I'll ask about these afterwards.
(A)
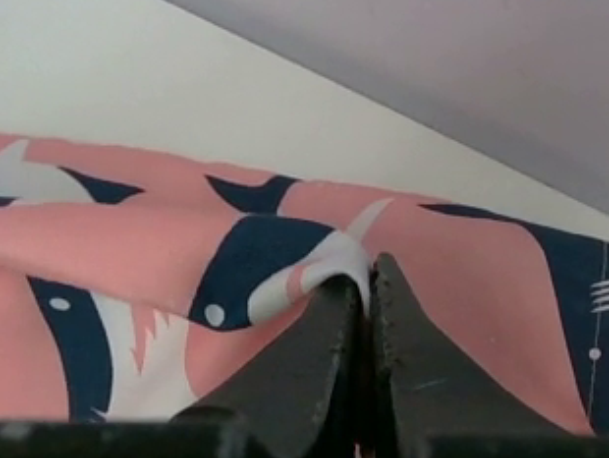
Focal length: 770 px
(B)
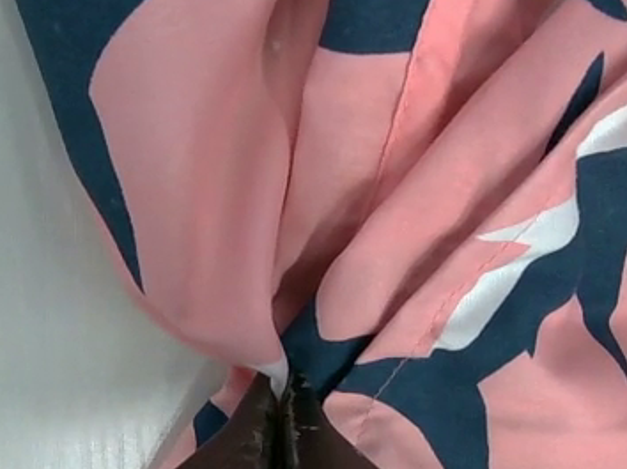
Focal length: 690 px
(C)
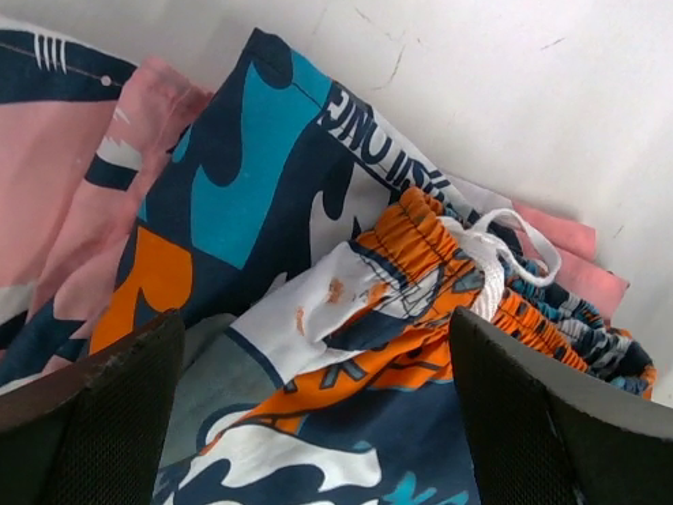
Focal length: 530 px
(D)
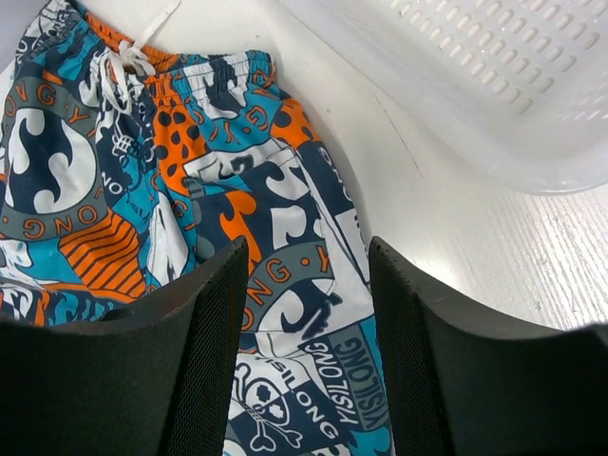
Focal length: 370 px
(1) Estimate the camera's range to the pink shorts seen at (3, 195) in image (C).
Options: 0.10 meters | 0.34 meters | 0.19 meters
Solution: 0.19 meters
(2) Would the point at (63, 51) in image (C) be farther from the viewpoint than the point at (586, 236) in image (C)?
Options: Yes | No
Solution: No
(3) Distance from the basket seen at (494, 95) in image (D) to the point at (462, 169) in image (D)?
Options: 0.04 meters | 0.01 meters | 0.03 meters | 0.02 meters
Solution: 0.04 meters
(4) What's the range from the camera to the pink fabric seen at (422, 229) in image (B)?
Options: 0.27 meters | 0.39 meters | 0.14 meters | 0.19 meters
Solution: 0.14 meters
